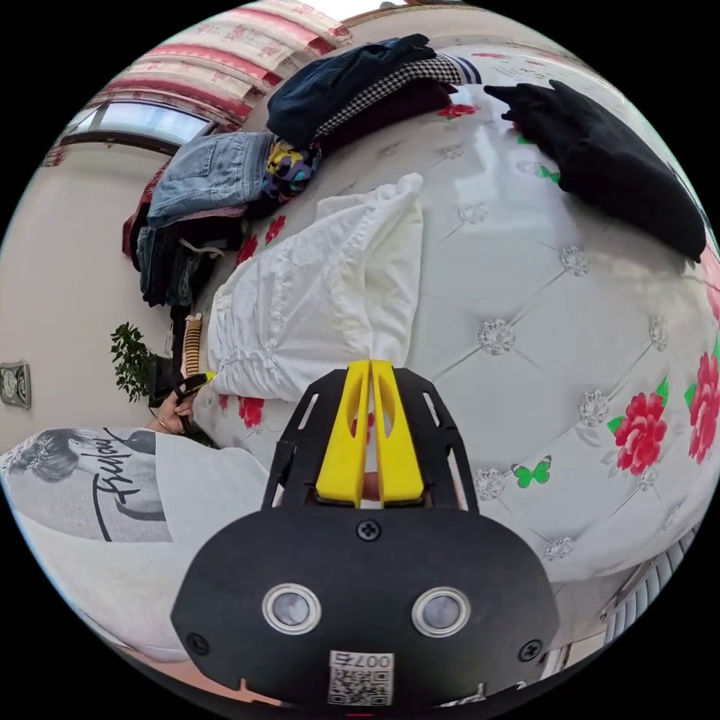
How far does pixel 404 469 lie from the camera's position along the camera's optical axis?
6.4cm

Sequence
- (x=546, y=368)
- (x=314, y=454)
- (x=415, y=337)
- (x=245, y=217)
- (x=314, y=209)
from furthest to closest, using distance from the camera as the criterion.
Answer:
(x=245, y=217) > (x=314, y=209) > (x=415, y=337) > (x=546, y=368) > (x=314, y=454)

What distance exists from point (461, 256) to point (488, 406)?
0.16 metres

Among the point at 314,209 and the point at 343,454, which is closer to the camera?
the point at 343,454

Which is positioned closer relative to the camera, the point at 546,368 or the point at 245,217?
the point at 546,368

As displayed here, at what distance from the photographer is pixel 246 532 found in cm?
4.1

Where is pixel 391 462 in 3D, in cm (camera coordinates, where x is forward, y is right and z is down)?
(6.7, 1.0, 3.3)

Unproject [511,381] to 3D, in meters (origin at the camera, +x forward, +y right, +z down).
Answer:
(0.160, 0.135, 0.013)

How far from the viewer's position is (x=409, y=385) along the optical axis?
99 millimetres

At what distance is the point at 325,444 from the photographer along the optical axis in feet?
0.24

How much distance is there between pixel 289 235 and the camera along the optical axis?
0.40m

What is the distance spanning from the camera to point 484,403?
172mm

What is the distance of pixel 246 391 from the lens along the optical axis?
1.204 feet

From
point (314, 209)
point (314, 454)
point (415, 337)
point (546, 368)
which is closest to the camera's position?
point (314, 454)

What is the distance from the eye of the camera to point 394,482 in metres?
0.06

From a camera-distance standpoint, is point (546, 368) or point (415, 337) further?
point (415, 337)

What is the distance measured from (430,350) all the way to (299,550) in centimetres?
19.8

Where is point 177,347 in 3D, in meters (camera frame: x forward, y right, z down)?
(0.706, -0.799, -0.081)

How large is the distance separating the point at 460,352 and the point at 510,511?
167 mm

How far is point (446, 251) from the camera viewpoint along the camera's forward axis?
201 mm

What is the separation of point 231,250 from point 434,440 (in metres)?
0.88

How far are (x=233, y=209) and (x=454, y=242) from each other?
2.002 ft

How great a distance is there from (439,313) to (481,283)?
53mm
